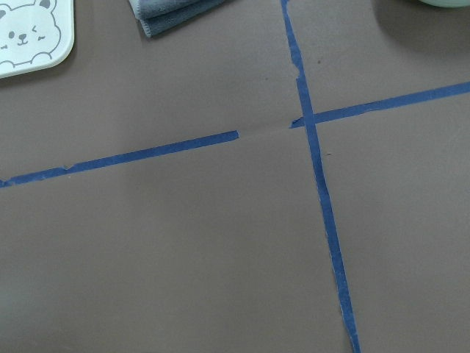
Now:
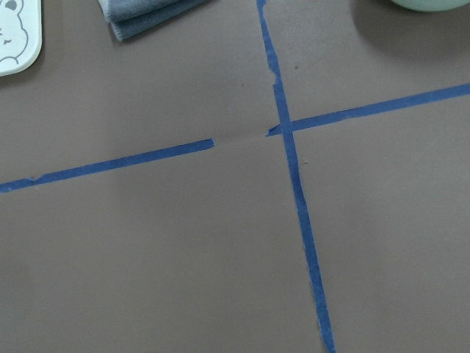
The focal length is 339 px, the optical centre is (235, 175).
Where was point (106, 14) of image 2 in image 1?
[136, 11]
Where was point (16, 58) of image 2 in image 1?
[50, 53]
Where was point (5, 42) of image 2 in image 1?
[39, 38]
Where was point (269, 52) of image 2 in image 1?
[292, 47]
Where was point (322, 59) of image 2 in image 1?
[345, 54]
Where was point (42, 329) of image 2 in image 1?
[73, 311]
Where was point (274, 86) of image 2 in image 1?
[297, 80]
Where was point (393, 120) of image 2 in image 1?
[414, 113]
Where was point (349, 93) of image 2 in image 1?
[371, 86]
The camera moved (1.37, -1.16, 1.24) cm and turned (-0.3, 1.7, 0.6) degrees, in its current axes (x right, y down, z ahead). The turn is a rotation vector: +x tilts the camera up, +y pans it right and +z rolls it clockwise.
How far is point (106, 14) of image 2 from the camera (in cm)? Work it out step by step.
In image 1: (136, 11)
Lens distortion: small
Corrected for the turn = (136, 11) rotated by (0.3, -1.7, -0.6) degrees = (123, 8)
Parallax in x = 123 − 106 = 17 px
Pixels from centre = 123 − 235 = -112 px
Depth = (focal length × move right − pixels from centre × move ahead) / parallax = (339 × 1.37 − (-112) × 1.24) / 17 = (464.43 − (-138.88)) / 17 = 603.31 / 17 = 35.5 cm
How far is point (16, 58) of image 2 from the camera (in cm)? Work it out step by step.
In image 1: (50, 53)
Lens distortion: small
Corrected for the turn = (50, 53) rotated by (0.3, -1.7, -0.6) degrees = (35, 51)
Parallax in x = 35 − 16 = 19 px
Pixels from centre = 35 − 235 = -200 px
Depth = (focal length × move right − pixels from centre × move ahead) / parallax = (339 × 1.37 − (-200) × 1.24) / 19 = (464.43 − (-248)) / 19 = 712.43 / 19 = 37.5 cm
